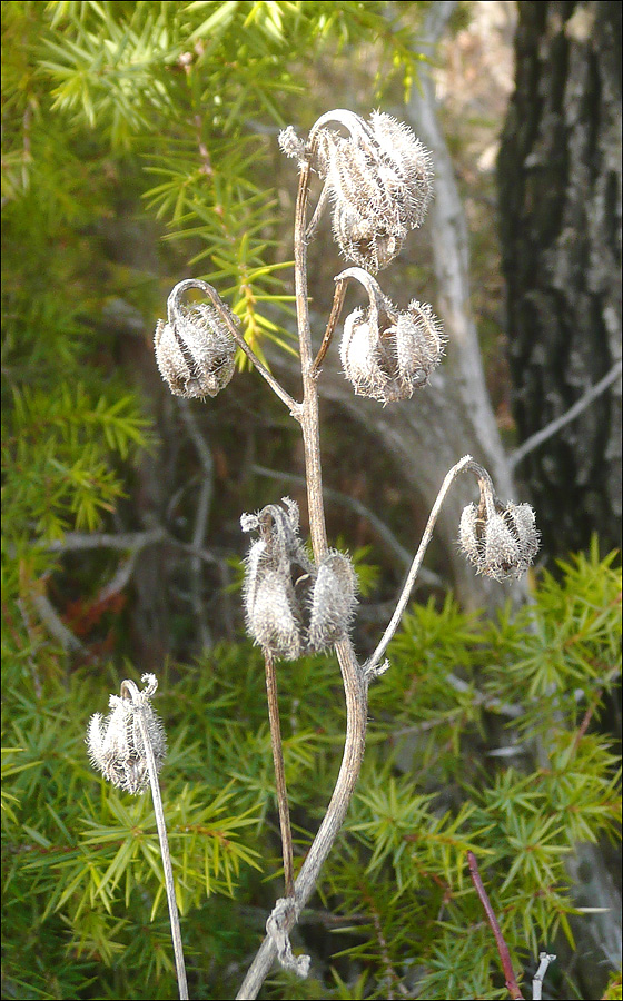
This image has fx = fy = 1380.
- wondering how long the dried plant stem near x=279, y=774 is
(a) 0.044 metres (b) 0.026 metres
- a
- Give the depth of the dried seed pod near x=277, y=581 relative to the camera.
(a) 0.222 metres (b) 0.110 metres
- a
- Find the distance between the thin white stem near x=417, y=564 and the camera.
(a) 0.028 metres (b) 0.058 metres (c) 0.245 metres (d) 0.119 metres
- c
